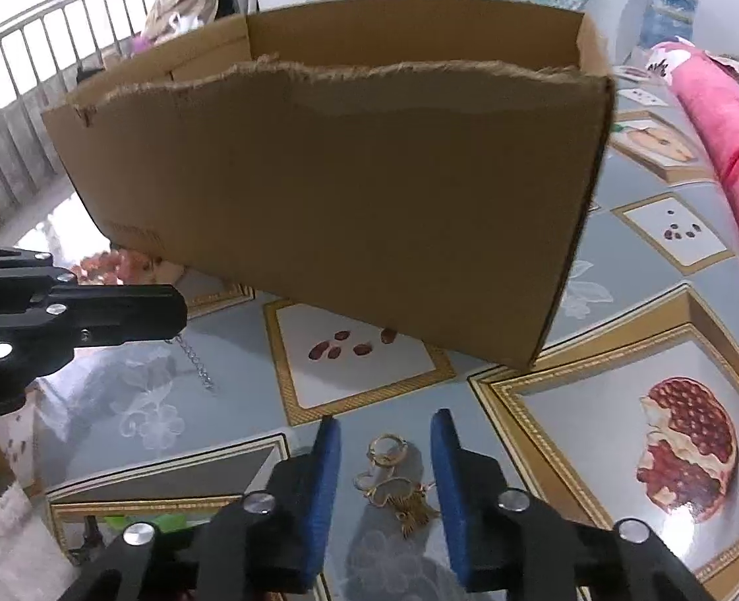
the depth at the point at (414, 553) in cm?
Looks like 10.6 centimetres.
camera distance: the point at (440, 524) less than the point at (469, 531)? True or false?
False
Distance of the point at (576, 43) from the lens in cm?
It's 20.5 centimetres away.
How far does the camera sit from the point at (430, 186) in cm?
It's roughly 10.5 centimetres from the lens.
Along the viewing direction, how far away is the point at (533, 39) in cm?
21.8 centimetres from the camera.
